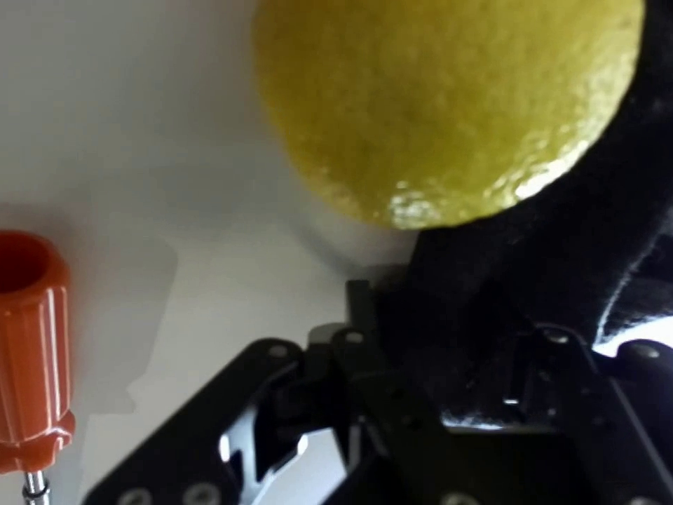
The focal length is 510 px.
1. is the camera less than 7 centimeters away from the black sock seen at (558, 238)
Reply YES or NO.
NO
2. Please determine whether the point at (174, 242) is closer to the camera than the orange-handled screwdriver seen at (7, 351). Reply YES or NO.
NO
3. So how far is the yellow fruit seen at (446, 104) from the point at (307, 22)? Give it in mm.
26 millimeters
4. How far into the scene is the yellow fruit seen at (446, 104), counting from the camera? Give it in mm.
81 millimeters
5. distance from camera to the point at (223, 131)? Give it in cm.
13.2 centimeters
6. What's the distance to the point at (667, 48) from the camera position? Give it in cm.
11.8 centimeters
